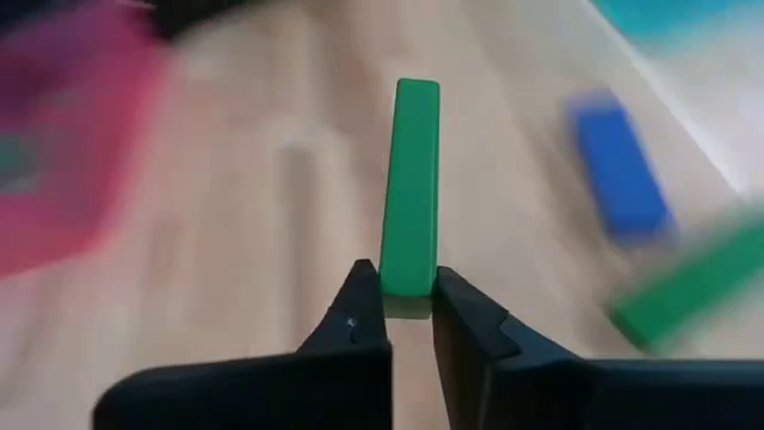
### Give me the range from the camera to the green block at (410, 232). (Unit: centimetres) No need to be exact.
10

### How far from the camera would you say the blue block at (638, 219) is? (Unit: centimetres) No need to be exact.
16

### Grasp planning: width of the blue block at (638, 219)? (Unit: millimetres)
26

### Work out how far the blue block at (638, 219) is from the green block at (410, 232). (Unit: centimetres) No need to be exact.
12

